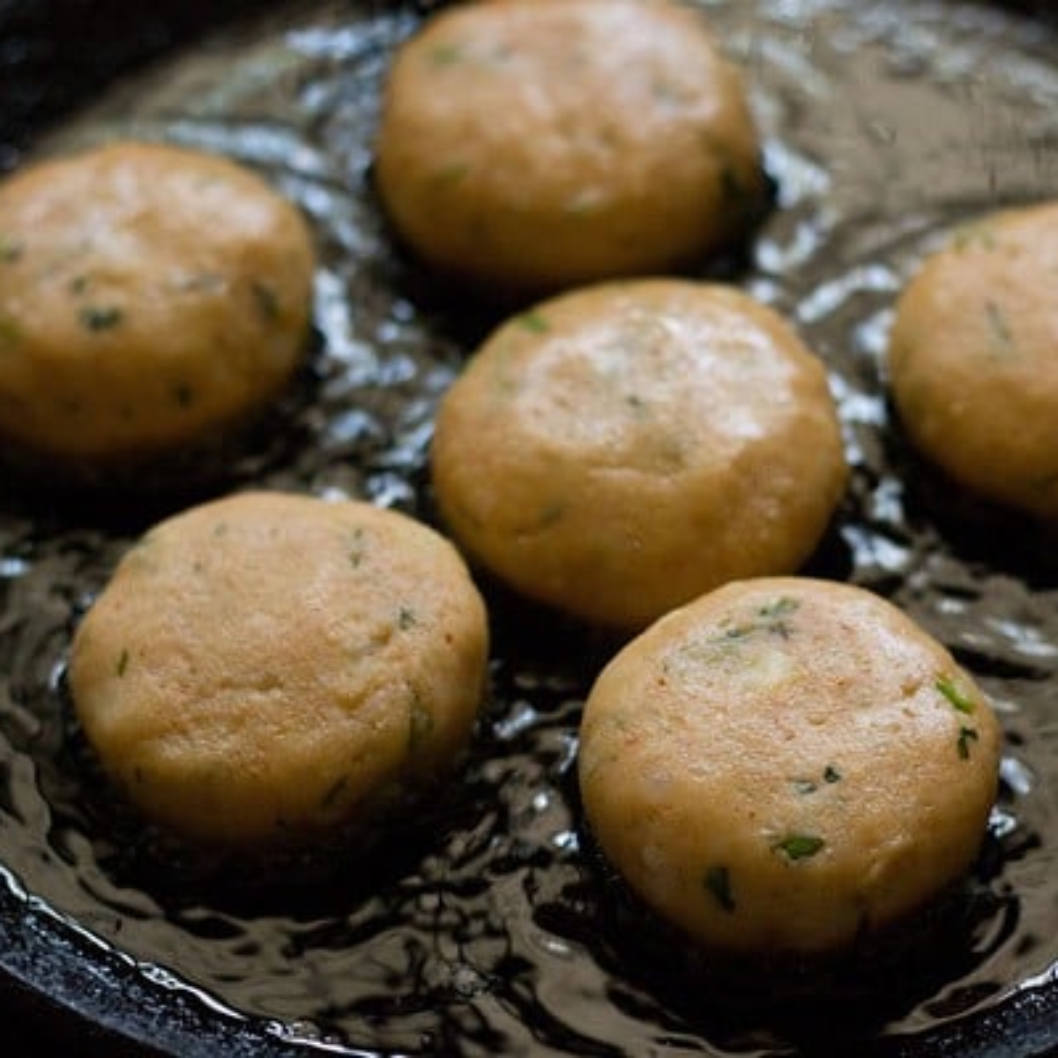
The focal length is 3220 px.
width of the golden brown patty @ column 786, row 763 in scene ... 2 inches
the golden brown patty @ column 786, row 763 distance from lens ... 18 inches
